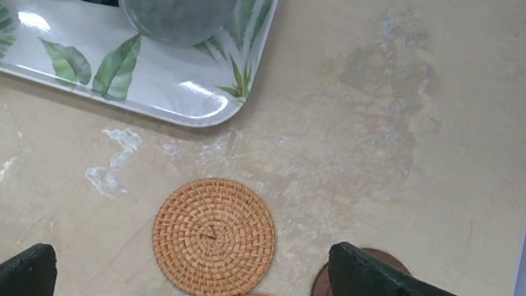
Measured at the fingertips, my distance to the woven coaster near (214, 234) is 23 cm.
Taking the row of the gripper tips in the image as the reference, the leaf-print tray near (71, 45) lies above it.
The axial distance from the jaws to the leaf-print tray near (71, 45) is 27 cm.
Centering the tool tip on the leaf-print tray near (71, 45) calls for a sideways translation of 10 cm left.
